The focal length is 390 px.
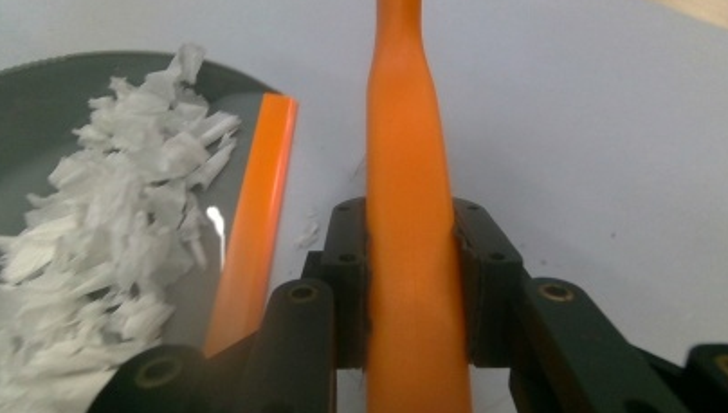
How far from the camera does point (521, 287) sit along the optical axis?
0.239 ft

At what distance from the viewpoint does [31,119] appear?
18.7 cm

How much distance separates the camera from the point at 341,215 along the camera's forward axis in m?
0.108

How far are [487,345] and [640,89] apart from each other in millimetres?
209

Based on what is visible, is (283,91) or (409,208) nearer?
(409,208)

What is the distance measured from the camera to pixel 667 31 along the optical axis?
0.238 meters

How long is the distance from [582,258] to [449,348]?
117 millimetres

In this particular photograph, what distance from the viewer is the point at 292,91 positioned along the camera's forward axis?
21.2 cm

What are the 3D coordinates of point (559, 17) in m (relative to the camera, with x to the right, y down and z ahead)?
(0.124, -0.120, 0.244)

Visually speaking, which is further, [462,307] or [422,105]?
[422,105]

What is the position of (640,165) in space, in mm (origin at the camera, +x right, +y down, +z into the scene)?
(136, -20, 189)

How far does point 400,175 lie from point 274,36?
6.59 inches

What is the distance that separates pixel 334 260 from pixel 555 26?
0.238 meters

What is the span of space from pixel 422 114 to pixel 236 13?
174mm

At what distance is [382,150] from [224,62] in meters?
0.147

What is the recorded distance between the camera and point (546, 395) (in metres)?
0.063

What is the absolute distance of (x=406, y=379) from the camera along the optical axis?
7.5 cm

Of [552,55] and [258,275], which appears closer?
[258,275]

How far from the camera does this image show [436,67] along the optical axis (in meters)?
0.221

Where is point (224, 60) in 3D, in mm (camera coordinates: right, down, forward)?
(-79, -83, 223)

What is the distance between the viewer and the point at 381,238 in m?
0.094

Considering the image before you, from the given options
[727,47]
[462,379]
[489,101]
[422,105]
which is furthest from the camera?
[727,47]

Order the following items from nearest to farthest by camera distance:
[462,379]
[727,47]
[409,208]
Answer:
[462,379], [409,208], [727,47]
